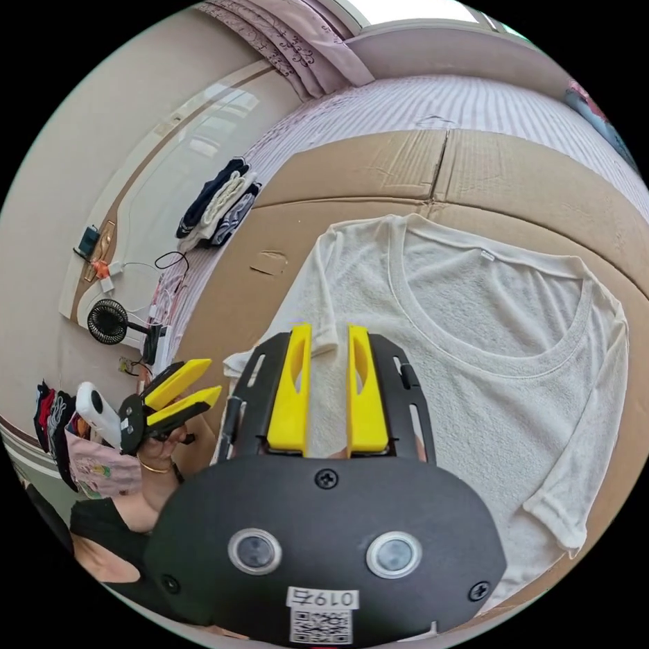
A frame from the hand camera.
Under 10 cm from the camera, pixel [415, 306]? No
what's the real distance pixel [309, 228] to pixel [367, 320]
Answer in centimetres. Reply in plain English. Approximately 27.2 cm.
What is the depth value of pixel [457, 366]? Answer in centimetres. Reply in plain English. Roughly 18.7 cm.
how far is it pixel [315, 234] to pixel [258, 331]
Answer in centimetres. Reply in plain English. It's about 23.5 cm.
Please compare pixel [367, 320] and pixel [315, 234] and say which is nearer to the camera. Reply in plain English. Pretty sure it's pixel [367, 320].
